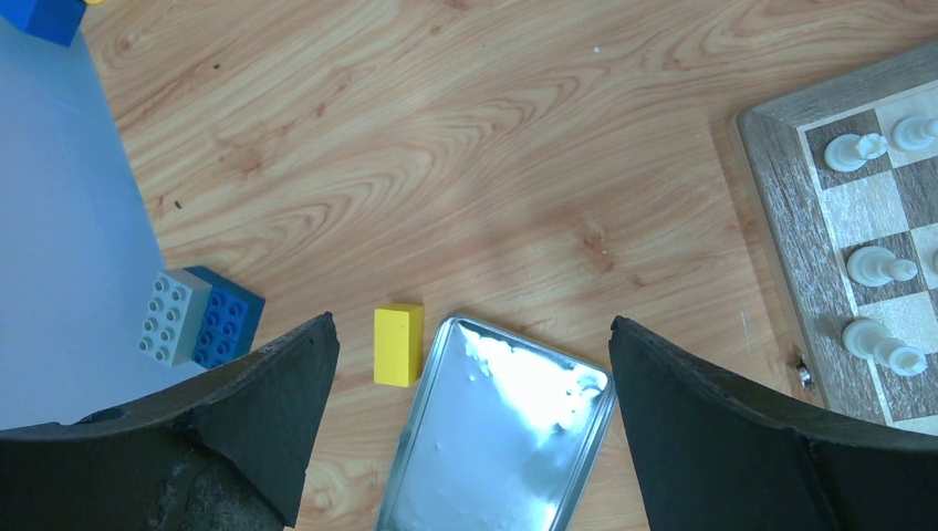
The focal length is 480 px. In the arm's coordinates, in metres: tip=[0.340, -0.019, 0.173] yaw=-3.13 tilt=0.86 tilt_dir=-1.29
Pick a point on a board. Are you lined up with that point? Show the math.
Board: at (829, 212)
Where the gripper would land if it went straight down: (548, 282)
Offset right in the picture ≈ 0.144 m
Offset up in the picture ≈ 0.042 m
Picture right, in the arm's axes = (cos(yaw), sin(yaw)) = (cos(-3.13), sin(-3.13)) = (-1.000, -0.012)
Picture up, in the arm's axes = (-sin(yaw), cos(yaw)) = (0.012, -1.000)
Move = offset right × picture right + offset up × picture up = 0.144 × (-1.000, -0.012) + 0.042 × (0.012, -1.000) = (-0.143, -0.044) m
Target = tip + move = (0.340, -0.019) + (-0.143, -0.044) = (0.197, -0.063) m
Distance to move = √((-0.143)² + (-0.044)²) = 0.150 m
Lined up (within 0.02 m)? 0.150 ≥ 0.02, so no
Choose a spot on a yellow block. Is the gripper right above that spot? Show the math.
Yellow block: at (398, 318)
Where the gripper would land if it went straight down: (548, 282)
Offset right in the picture ≈ -0.090 m
Offset up in the picture ≈ -0.024 m
Picture right, in the arm's axes = (cos(yaw), sin(yaw)) = (cos(-3.13), sin(-3.13)) = (-1.000, -0.012)
Picture up, in the arm's axes = (-sin(yaw), cos(yaw)) = (0.012, -1.000)
Move = offset right × picture right + offset up × picture up = -0.090 × (-1.000, -0.012) + (-0.024) × (0.012, -1.000) = (0.090, 0.025) m
Target = tip + move = (0.340, -0.019) + (0.090, 0.025) = (0.430, 0.006) m
Distance to move = √(0.090² + 0.025²) = 0.093 m
Lined up (within 0.02 m)? 0.093 ≥ 0.02, so no
